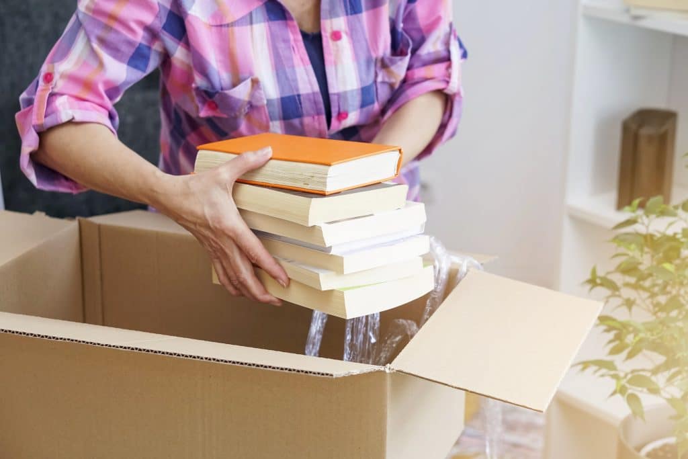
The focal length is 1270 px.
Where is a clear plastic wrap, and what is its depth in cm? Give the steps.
Position in the image: (399, 327)
Opposite edges: (310, 355), (475, 260)
Span in the image = √((475 - 310)² + (355 - 260)²) = 190 px
True span ≈ 20.6 cm
Depth = focal length × true span / span in the image = 1270 × 20.6 / 190 = 137.7 cm
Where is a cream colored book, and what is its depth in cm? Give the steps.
Position in the image: (347, 279)
Opposite edges: (212, 279), (421, 269)
Span in the image = √((421 - 212)² + (279 - 269)²) = 209 px
True span ≈ 20.2 cm
Depth = focal length × true span / span in the image = 1270 × 20.2 / 209 = 122.7 cm
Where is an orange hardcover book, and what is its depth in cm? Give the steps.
Position in the image: (308, 162)
Opposite edges: (196, 158), (400, 166)
Span in the image = √((400 - 196)² + (166 - 158)²) = 204 px
True span ≈ 19.7 cm
Depth = focal length × true span / span in the image = 1270 × 19.7 / 204 = 122.6 cm
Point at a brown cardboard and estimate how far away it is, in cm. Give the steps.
Position in the image: (500, 339)
Opposite edges: (398, 355), (592, 326)
Span in the image = √((592 - 398)² + (355 - 326)²) = 196 px
True span ≈ 18.2 cm
Depth = focal length × true span / span in the image = 1270 × 18.2 / 196 = 117.9 cm
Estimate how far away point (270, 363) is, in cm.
109.9
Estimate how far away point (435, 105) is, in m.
1.588
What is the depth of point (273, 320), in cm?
146.8
